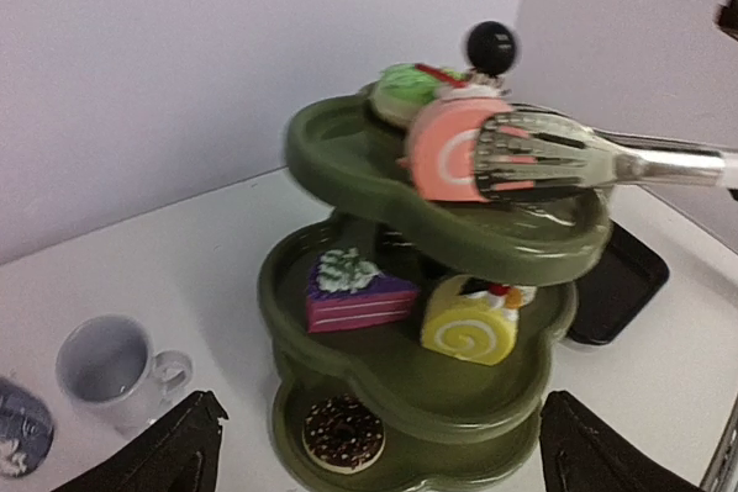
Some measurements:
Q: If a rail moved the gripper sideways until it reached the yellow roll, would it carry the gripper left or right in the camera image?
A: right
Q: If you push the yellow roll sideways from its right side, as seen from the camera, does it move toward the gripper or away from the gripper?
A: toward the gripper
